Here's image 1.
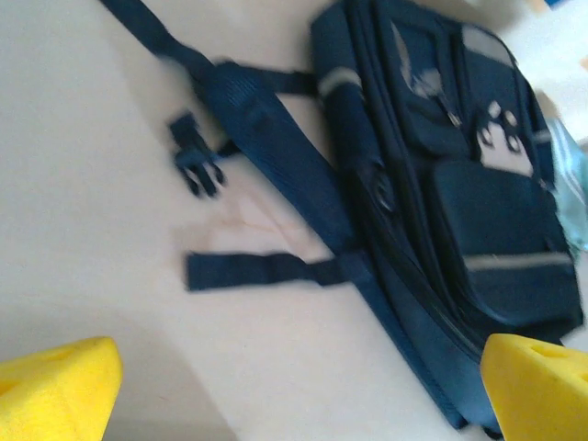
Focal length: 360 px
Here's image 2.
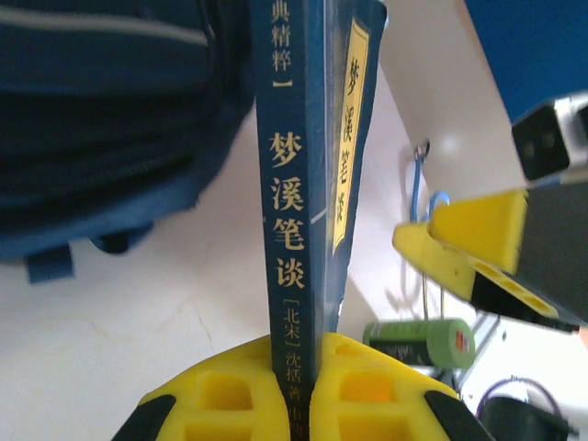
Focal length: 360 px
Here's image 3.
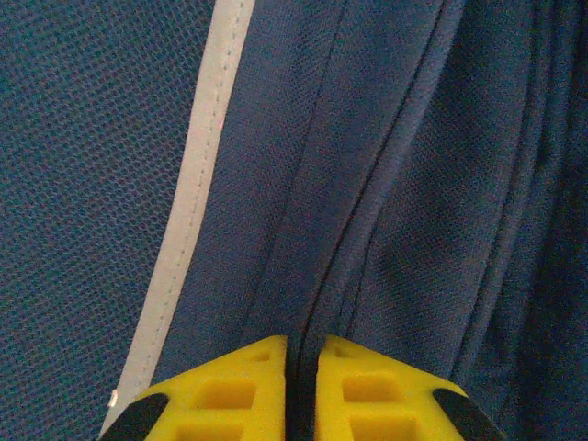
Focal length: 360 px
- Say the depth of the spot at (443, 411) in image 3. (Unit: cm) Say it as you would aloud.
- Six centimetres
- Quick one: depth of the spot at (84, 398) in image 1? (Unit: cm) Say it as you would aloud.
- Eight centimetres
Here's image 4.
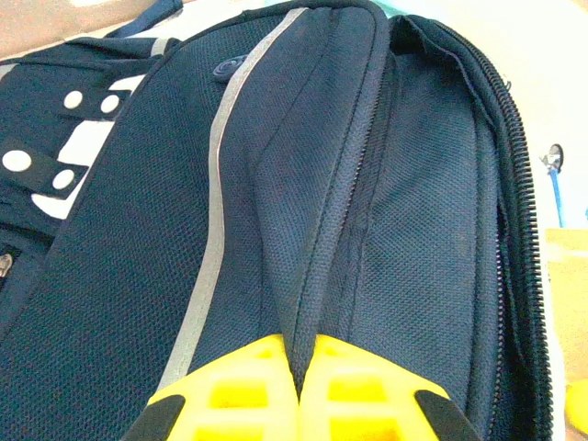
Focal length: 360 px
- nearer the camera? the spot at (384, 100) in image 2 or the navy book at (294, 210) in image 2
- The navy book at (294, 210) in image 2
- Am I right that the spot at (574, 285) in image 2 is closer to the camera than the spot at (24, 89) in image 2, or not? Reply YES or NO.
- YES
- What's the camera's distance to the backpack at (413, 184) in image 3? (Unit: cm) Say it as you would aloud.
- Twelve centimetres
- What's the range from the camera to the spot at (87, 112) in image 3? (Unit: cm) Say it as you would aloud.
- Eleven centimetres
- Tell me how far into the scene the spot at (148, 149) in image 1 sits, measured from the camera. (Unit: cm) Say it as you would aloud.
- Twenty-three centimetres
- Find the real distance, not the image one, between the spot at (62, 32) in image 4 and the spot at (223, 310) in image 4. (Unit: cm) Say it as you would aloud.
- Forty-three centimetres
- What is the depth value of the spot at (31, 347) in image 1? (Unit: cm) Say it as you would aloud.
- Seventeen centimetres
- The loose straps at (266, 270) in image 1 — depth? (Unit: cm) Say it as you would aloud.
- Twenty-six centimetres
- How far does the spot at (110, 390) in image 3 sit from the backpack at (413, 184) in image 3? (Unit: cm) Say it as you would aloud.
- Twelve centimetres
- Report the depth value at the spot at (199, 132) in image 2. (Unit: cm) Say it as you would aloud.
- Twenty-six centimetres
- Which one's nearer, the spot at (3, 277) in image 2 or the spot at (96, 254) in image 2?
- The spot at (3, 277) in image 2
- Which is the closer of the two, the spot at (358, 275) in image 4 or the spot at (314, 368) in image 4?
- The spot at (314, 368) in image 4
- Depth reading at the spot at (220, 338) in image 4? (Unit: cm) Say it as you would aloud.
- Eleven centimetres
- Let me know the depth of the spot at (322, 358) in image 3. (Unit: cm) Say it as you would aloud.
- Eight centimetres
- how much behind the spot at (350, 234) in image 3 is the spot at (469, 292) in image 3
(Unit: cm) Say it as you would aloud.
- Three centimetres
